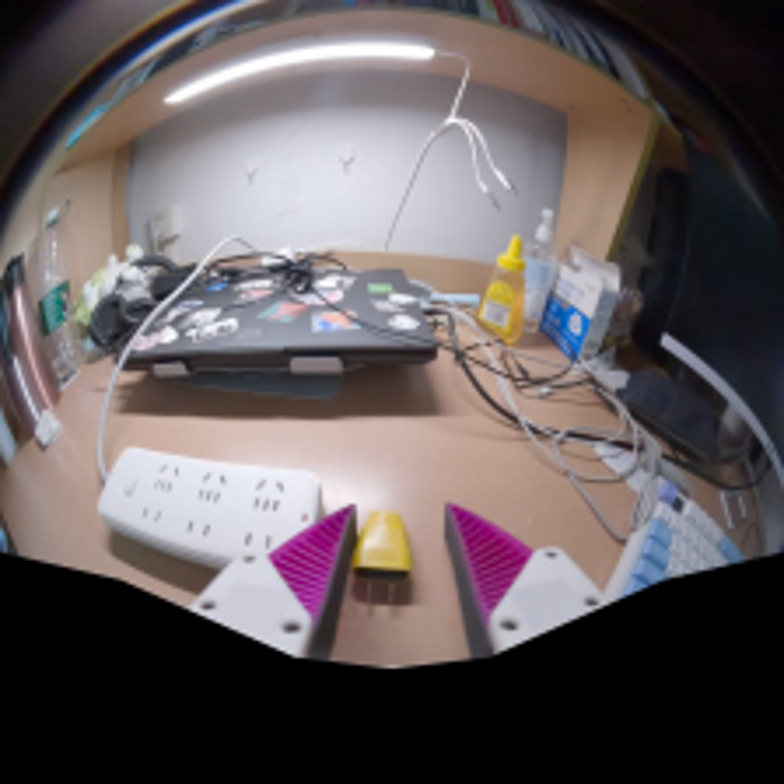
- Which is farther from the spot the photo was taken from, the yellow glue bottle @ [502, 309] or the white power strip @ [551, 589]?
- Farther: the yellow glue bottle
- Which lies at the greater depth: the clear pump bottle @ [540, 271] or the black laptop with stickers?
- The farther one is the clear pump bottle.
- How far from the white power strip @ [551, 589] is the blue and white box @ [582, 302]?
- Around 41.7 centimetres, point to point.
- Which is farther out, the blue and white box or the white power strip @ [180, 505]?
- Looks like the blue and white box.
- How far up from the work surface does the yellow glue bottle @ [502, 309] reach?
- It stands 11.9 centimetres high.
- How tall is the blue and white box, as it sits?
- Its top is 14.0 centimetres up.
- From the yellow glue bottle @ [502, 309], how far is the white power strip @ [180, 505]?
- About 41.3 centimetres.
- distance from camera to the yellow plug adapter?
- Close to 15.6 centimetres.
